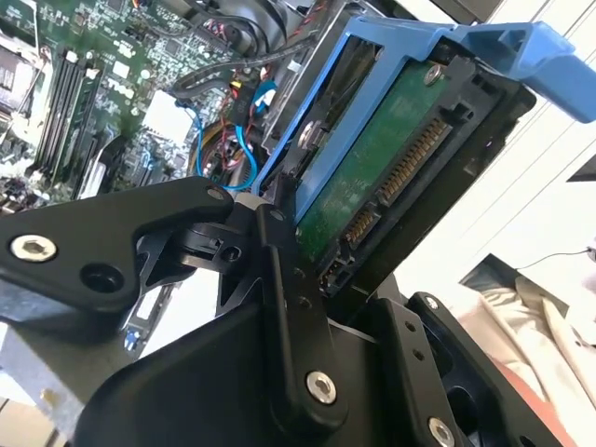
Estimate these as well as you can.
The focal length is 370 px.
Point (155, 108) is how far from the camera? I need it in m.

approx. 0.381 m

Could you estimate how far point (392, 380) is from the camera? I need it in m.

approx. 0.083 m

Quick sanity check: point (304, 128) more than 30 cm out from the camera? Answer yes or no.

no

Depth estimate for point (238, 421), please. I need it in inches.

approx. 2.4 in

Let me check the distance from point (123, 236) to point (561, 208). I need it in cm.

approx. 67.6 cm

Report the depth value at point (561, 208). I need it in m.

approx. 0.577 m

